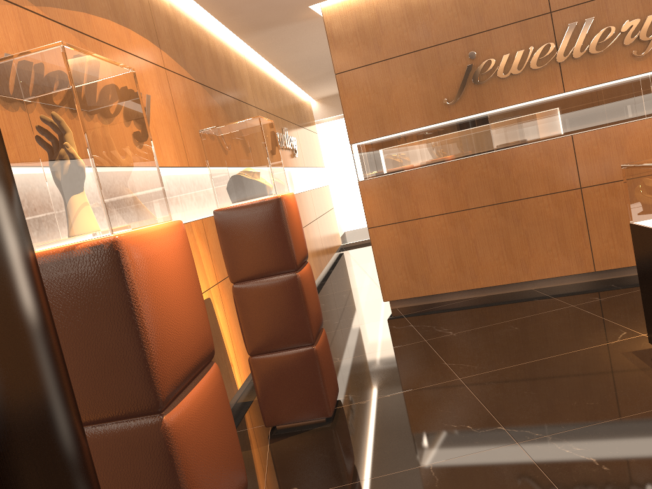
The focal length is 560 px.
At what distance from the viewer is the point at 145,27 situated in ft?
13.1

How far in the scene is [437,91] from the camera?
18.6ft

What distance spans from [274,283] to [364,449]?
112 cm

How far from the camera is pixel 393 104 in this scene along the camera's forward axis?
5.81m

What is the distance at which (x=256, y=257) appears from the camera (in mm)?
3546

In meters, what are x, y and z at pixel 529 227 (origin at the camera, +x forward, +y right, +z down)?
(5.62, 2.03, -0.17)

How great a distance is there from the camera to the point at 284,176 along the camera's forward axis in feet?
12.6

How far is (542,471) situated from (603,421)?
1.82 ft

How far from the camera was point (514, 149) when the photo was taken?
5541 millimetres

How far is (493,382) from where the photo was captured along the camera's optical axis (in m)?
3.71

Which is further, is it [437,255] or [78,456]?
[437,255]

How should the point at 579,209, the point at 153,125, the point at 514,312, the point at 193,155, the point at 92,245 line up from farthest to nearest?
the point at 579,209, the point at 514,312, the point at 193,155, the point at 153,125, the point at 92,245

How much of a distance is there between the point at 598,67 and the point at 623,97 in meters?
0.36

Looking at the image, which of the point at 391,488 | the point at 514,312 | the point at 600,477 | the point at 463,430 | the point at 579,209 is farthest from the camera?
the point at 579,209

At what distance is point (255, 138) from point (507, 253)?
3.28 metres

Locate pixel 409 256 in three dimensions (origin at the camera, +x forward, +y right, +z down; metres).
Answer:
(6.03, 0.89, 0.13)

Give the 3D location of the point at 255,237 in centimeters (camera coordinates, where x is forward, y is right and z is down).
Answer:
(353, -44, -4)

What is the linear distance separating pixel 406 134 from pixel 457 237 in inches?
47.1

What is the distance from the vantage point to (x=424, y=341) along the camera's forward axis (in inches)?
192

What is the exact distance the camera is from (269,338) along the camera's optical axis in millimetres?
3609

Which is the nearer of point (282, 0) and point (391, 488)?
point (391, 488)

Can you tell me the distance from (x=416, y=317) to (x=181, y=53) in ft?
10.8

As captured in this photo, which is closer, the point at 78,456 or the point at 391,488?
the point at 78,456
